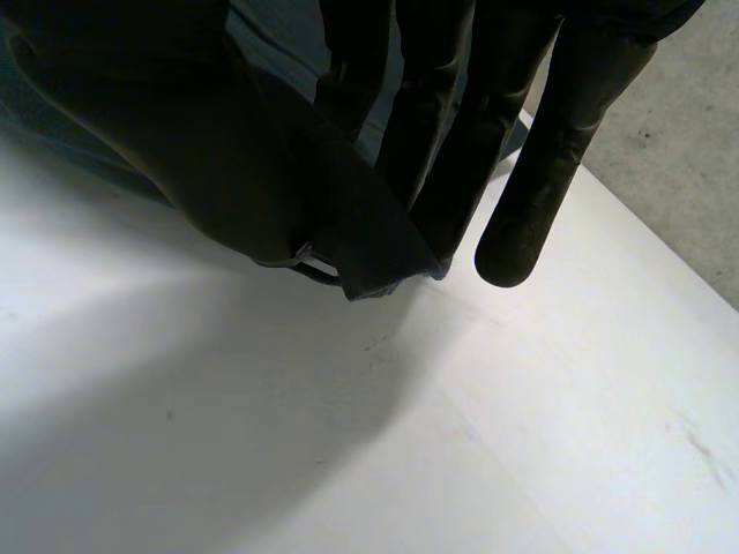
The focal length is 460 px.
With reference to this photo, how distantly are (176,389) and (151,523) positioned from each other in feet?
0.12

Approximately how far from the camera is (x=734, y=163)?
53.2 cm

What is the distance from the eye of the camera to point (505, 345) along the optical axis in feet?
0.78

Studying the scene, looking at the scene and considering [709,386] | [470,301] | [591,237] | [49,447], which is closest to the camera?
[49,447]

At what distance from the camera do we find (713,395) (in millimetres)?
342

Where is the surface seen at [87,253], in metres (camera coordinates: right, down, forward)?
(-0.091, -0.006, 0.147)

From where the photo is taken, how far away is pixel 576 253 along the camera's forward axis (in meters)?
0.38

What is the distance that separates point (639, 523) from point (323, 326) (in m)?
0.17

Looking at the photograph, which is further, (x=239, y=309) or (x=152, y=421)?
(x=239, y=309)

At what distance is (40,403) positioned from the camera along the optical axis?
0.11 meters

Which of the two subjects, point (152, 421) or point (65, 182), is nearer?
point (152, 421)

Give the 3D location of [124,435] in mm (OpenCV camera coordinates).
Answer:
(-64, 43, 120)

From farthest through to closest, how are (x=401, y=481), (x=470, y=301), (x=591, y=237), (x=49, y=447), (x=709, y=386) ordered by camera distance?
(x=591, y=237) > (x=709, y=386) > (x=470, y=301) > (x=401, y=481) > (x=49, y=447)

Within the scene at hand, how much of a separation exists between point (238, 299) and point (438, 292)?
110 millimetres

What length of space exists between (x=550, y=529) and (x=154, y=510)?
0.15 metres

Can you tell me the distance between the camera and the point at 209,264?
6.70 inches

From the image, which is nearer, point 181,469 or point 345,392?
point 181,469

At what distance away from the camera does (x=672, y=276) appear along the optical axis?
1.648 feet

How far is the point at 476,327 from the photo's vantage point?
0.772ft

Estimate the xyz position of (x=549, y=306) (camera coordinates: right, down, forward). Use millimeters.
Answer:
(118, 21, 292)

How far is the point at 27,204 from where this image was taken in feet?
0.48

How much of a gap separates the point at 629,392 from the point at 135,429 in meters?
0.28

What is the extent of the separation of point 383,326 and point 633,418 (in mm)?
170
